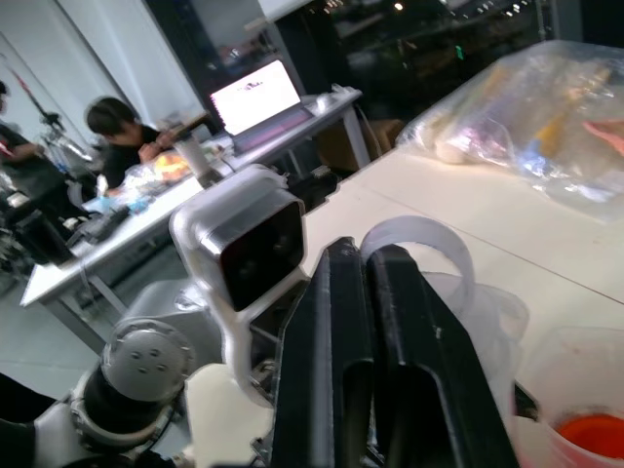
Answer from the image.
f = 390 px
I'm checking: the spot at pixel (234, 262) further than 8.5cm from the camera? (Y/N) -> Y
is the spot at pixel (478, 243) more distant from the lens than the spot at pixel (492, 144)
(Y/N) -> N
What is the distance between the camera and the spot at pixel (604, 387) (cm)? Digits only. -> 27.6
Between the spot at pixel (288, 207) and the spot at pixel (533, 260), what's closest to the camera? -> spot at pixel (288, 207)
camera to the spot at pixel (602, 235) distance pls
Give it in cm. Digits only. -> 39.2
